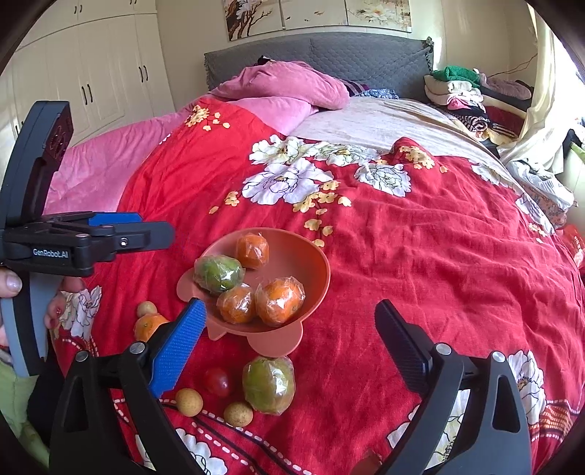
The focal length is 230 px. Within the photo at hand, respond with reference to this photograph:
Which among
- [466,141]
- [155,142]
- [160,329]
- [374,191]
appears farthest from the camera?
[466,141]

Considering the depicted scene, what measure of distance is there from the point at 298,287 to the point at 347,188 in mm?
193

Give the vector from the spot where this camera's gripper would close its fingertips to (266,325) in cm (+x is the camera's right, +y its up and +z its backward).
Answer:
(-2.2, -4.0, -6.6)

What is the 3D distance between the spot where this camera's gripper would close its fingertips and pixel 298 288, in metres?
0.069

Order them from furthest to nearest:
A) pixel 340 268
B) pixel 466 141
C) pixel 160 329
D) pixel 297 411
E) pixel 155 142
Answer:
pixel 466 141, pixel 155 142, pixel 340 268, pixel 297 411, pixel 160 329

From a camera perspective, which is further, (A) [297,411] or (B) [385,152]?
(B) [385,152]

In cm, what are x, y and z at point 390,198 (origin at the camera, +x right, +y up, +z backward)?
(15.3, 6.4, -31.0)

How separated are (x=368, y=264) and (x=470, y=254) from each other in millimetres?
135

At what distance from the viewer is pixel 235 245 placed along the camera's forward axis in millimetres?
272

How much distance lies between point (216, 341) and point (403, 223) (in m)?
0.264

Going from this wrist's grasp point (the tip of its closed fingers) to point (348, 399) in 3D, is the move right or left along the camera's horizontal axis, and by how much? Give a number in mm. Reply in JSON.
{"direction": "right", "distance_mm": 45}

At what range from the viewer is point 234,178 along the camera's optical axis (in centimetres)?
42.8

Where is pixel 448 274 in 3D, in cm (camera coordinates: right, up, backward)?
(17.5, -3.7, -20.0)

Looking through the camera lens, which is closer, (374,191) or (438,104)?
(374,191)

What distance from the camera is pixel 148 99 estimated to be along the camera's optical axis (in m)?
1.833

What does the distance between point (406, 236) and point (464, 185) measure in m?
0.232

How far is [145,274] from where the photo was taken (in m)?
0.262

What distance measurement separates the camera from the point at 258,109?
544 mm

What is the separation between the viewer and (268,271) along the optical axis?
249 mm

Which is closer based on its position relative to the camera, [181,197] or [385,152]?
[181,197]

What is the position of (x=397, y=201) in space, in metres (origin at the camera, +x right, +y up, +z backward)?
(0.162, 0.060, -0.304)

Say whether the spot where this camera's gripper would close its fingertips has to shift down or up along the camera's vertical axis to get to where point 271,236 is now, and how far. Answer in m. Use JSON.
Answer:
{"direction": "up", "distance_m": 0.043}

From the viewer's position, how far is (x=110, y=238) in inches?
3.60

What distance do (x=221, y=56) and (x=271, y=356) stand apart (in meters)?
2.447

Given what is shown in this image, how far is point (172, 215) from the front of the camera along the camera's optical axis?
359 mm

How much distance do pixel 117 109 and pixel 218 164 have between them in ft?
7.662

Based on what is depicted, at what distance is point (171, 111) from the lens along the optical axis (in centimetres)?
220.6
